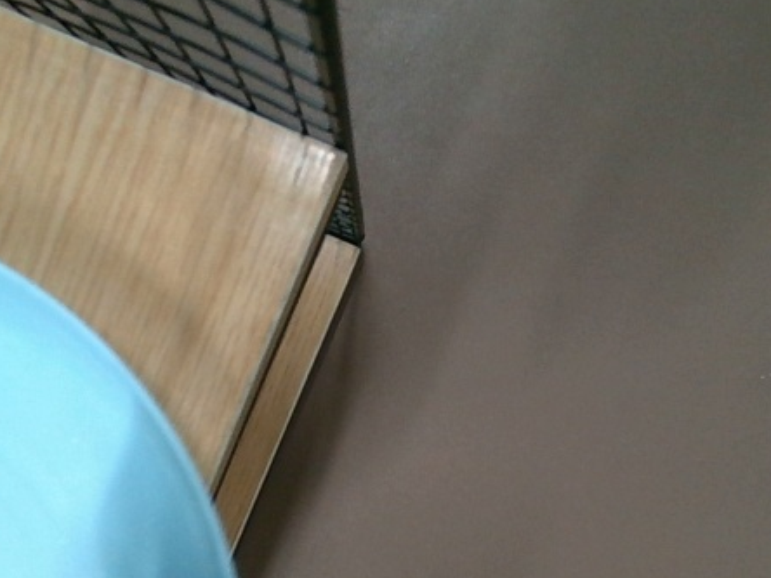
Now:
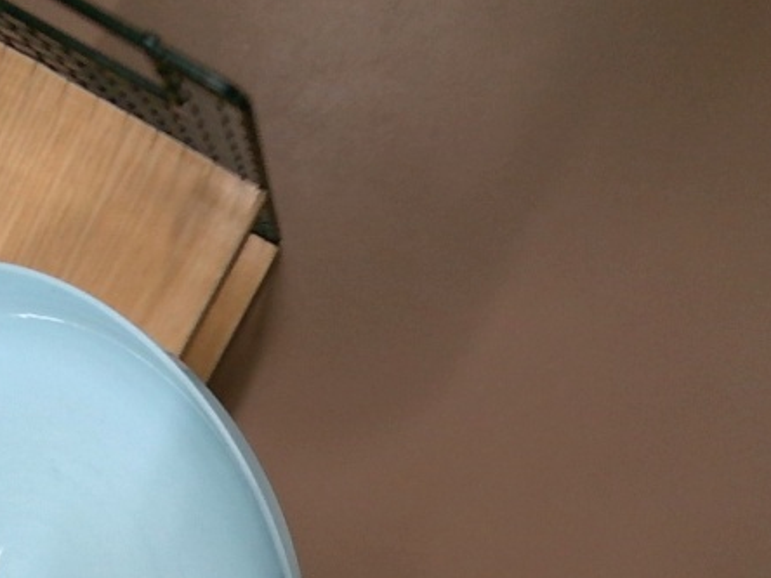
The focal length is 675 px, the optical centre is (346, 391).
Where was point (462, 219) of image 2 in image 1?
[619, 179]
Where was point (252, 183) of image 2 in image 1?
[321, 139]
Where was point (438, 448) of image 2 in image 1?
[609, 507]
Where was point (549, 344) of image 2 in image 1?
[763, 345]
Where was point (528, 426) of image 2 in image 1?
[740, 465]
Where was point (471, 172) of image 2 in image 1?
[627, 109]
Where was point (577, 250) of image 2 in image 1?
out of view
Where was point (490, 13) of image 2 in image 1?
out of view
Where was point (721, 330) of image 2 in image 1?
out of view
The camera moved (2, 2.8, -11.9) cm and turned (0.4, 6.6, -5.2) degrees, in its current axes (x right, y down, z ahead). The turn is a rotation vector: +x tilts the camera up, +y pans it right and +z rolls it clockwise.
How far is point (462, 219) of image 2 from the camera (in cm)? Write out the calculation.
In image 1: (619, 179)
Lens distortion: small
With the camera's turn undone = (619, 179) rotated by (-0.4, -6.6, 5.2) degrees = (549, 214)
Shift in x = 549 - 462 = 87 px
Pixels from centre = 549 - 346 = 203 px
Depth = (focal length * move right - pixels from centre * move ahead) / shift = (675 * 2 - 203 * (-11.9)) / 87 = (1350 - (-2415.7)) / 87 = 3765.7 / 87 = 43.3 cm
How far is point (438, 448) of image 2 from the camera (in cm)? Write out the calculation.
In image 1: (609, 507)
Lens distortion: small
With the camera's turn undone = (609, 507) rotated by (-0.4, -6.6, 5.2) degrees = (512, 527)
Shift in y = 527 - 448 = 79 px
Pixels from centre = 527 - 391 = 136 px
Depth = (focal length * move down - pixels from centre * move ahead) / shift = (675 * 2.8 - 136 * (-11.9)) / 79 = (1890 - (-1618.4)) / 79 = 3508.4 / 79 = 44.4 cm
